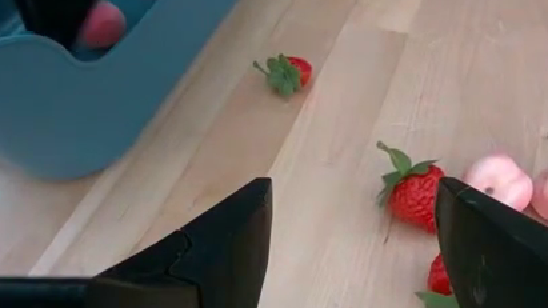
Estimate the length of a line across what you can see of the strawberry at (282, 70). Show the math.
Actual span ≈ 2.6 cm
Opposite edges: (268, 82), (299, 58)
Span in pixels = √((299 - 268)² + (82 - 58)²) = 39 px
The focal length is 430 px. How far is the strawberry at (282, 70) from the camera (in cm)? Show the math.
Depth = focal length · actual span / span in pixels = 430 · 2.6 / 39 = 28.7 cm
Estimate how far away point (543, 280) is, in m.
0.06
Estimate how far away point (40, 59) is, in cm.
17.2
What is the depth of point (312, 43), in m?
0.31
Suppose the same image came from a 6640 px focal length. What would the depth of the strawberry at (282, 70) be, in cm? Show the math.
Depth = focal length · actual span / span in pixels = 6640 · 2.6 / 39 = 442.7 cm
